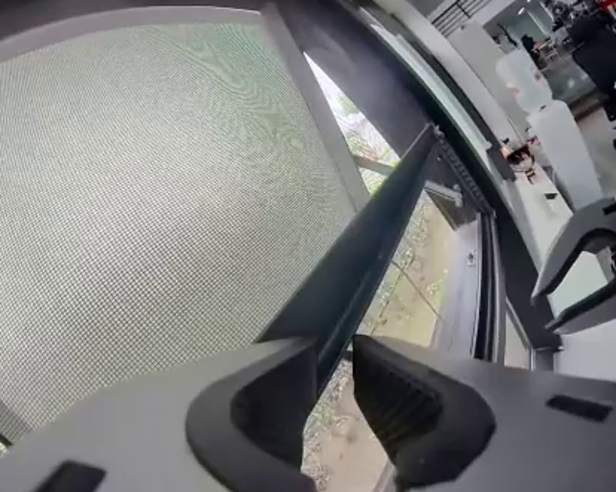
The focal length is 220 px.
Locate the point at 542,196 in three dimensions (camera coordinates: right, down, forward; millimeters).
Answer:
(1734, -341, 1128)

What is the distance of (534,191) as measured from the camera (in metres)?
1.209

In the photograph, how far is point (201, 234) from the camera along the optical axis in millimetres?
330

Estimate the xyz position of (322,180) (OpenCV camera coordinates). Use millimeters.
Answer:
(33, -159, 528)

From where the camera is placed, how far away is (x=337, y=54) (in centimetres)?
41.5

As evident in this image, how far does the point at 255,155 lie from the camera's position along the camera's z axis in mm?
405

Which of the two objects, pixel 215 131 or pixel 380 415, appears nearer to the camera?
pixel 380 415

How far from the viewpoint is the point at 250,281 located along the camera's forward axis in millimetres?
378

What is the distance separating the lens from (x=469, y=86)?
1.852 m

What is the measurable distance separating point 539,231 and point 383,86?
140.5 centimetres

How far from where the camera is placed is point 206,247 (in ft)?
1.088

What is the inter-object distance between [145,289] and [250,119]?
1.143ft

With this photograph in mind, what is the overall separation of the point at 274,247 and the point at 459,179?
432 millimetres

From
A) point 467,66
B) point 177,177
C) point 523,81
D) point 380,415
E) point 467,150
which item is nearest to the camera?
point 380,415

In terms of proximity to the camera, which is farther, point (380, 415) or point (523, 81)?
point (523, 81)

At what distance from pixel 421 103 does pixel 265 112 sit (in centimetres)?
33.7

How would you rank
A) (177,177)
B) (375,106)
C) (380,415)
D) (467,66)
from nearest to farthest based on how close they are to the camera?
(380,415)
(177,177)
(375,106)
(467,66)

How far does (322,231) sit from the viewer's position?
0.509 metres

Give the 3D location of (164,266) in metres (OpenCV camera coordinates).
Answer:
(-0.198, 0.031, 0.287)

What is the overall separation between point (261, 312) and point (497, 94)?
3.136 metres

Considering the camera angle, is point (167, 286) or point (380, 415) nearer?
point (380, 415)

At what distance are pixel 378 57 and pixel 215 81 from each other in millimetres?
341

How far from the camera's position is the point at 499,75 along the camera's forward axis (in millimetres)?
995
